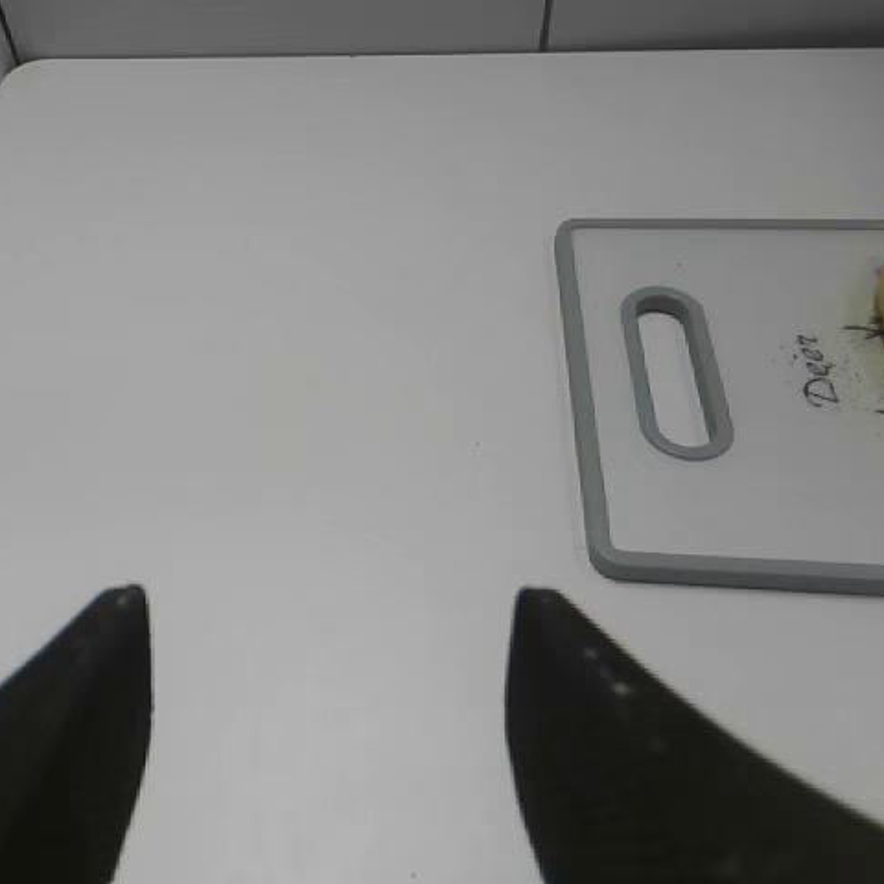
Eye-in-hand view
[request] How far forward along the tool axis does the handle at column 656, row 299 sit relative to the gripper's fingertips?
[reply] approx. 36.5 cm
[request] Could you tell me how far to the left or right the handle at column 656, row 299 is from the fingers?
[reply] 17.6 cm to the right
